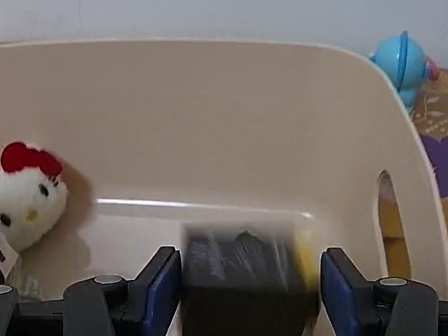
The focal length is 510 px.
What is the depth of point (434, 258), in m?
0.155
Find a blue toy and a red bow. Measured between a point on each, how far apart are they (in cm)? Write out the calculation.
Blue toy: at (404, 67), depth ≈ 38.0 cm
Red bow: at (18, 157), depth ≈ 27.8 cm
Gap across the image ≈ 26.7 cm
Depth gap = 38.0 − 27.8 = 10.2 cm
Straight-line distance = √(gap across the image² + depth gap²) = √(26.7² + 10.2²) = 28.6 cm
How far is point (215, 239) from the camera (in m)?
0.131
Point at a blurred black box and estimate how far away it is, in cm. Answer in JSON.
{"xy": [244, 291], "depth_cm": 12.0}
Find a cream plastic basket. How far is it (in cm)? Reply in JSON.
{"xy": [148, 73], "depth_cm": 27.2}
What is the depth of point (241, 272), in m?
0.123
